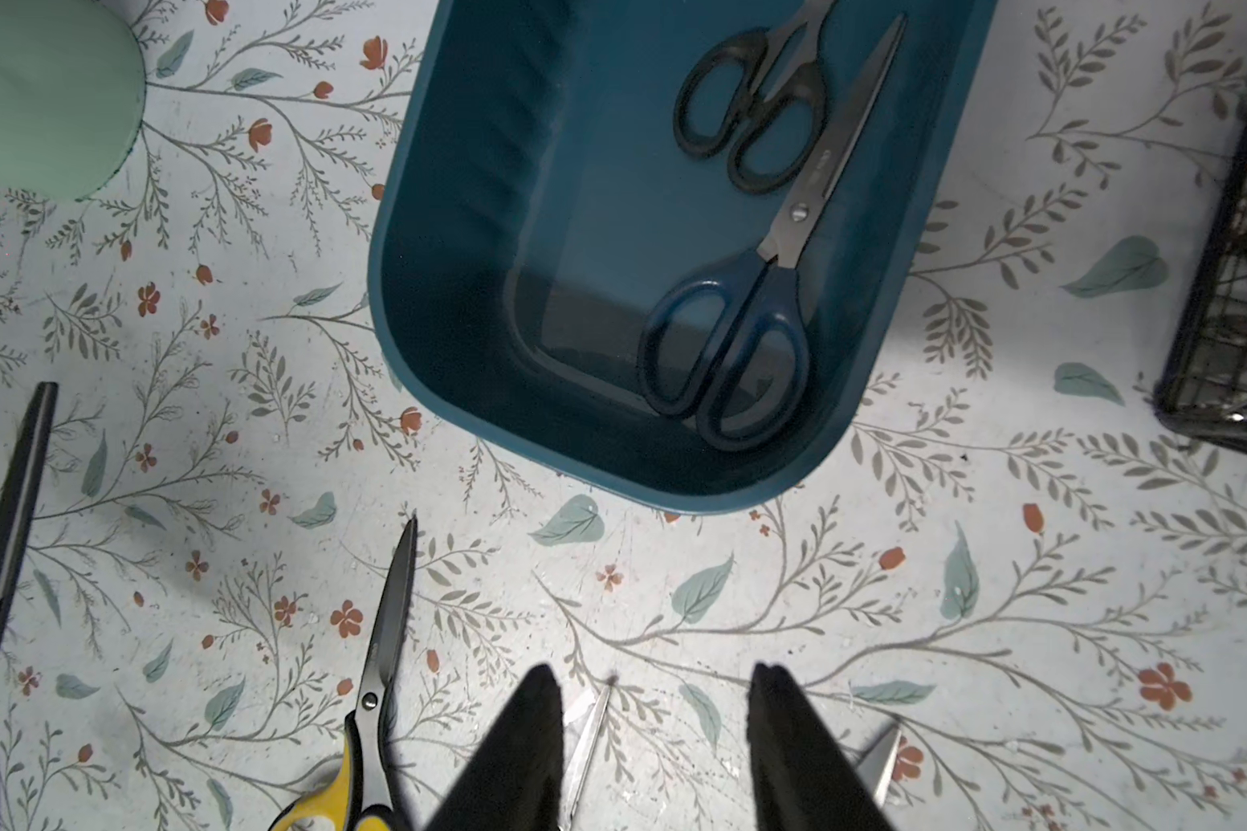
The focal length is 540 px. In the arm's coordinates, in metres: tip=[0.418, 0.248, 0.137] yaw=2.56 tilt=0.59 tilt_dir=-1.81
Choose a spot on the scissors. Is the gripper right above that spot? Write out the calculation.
Scissors: at (752, 48)
Spot straight below the gripper: (736, 550)
Error right in the image ≈ 0.010 m
Error up in the image ≈ 0.186 m
Image right, in the arm's axes = (cos(yaw), sin(yaw)) = (cos(2.56), sin(2.56)) = (-0.836, 0.549)
Image up, in the arm's axes = (-sin(yaw), cos(yaw)) = (-0.549, -0.836)
Move = error right * image right + error up * image up = 0.010 * (-0.836, 0.549) + 0.186 * (-0.549, -0.836) = (-0.110, -0.150) m
New position = tip + move = (0.418, 0.248) + (-0.110, -0.150) = (0.308, 0.098) m
Length of the move = sqrt((-0.110)^2 + (-0.150)^2) = 0.186 m
Lined up (within 0.02 m)? 0.186 >= 0.02, so no
